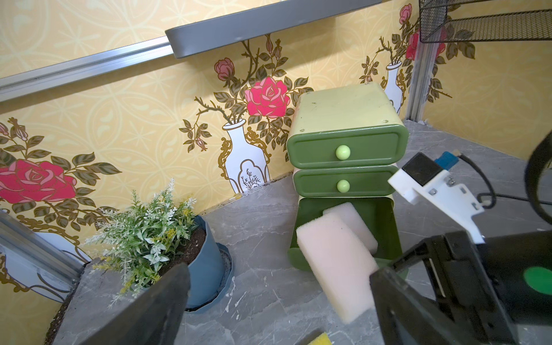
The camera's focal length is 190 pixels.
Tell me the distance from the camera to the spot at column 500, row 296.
122 mm.
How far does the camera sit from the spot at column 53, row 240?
478 mm.
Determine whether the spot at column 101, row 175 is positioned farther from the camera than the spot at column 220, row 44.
Yes.
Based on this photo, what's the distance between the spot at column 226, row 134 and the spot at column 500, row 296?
523 mm.
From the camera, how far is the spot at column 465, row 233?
139 mm.
